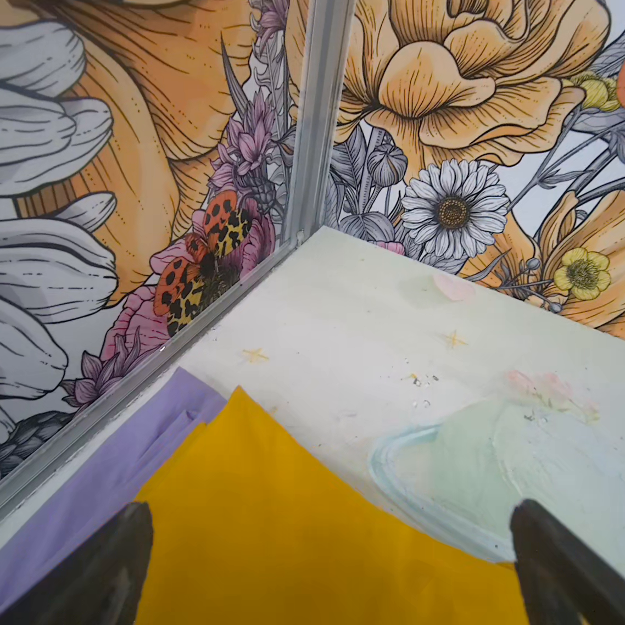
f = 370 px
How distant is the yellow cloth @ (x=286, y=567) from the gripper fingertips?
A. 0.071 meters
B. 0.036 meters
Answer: A
